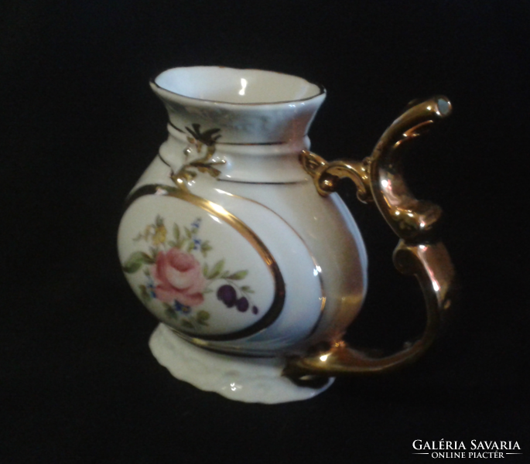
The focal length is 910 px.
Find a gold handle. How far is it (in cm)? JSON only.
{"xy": [408, 247], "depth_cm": 30.9}
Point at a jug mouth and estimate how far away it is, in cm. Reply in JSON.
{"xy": [236, 86], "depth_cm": 35.8}
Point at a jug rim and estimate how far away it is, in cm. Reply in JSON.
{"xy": [234, 104], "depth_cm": 30.4}
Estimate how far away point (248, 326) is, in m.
0.321
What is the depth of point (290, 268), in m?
0.314
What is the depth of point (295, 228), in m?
0.316
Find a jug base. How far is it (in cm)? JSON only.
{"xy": [227, 371], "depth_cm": 35.0}
